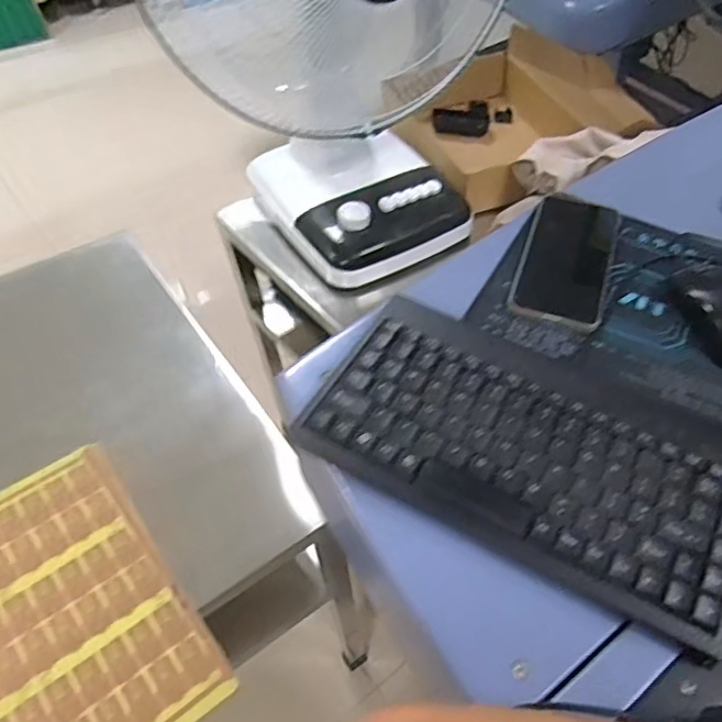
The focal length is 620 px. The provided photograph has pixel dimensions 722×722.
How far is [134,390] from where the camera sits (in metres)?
0.81

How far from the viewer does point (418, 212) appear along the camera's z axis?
35.50 inches

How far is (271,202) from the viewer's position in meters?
0.96

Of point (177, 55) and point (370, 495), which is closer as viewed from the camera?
point (370, 495)

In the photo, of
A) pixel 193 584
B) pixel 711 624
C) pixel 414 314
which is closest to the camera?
pixel 711 624

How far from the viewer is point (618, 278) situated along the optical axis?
0.51m

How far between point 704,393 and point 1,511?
0.72 m

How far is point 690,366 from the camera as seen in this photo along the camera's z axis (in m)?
0.45

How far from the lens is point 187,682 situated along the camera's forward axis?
1.974 feet

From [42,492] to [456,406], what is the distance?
0.53m

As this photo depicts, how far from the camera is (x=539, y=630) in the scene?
34.2 centimetres

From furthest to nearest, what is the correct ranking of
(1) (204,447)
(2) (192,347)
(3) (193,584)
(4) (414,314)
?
(2) (192,347) > (1) (204,447) > (3) (193,584) > (4) (414,314)

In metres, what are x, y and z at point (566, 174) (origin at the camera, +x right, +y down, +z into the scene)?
(0.305, -0.273, 0.880)

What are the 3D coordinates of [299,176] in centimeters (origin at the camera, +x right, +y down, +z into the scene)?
(-8.6, -28.0, 98.7)

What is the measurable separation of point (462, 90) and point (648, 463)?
1.05 meters

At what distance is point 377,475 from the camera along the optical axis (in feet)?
1.30

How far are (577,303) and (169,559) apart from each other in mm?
490

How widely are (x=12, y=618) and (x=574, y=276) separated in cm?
62.1

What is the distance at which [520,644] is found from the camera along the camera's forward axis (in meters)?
0.34

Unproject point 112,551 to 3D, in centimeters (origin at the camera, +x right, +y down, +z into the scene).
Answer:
(-25.1, 20.0, 68.4)

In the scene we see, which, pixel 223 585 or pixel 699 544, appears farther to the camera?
pixel 223 585

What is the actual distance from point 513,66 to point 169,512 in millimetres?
972

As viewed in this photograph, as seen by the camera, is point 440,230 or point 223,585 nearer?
point 223,585
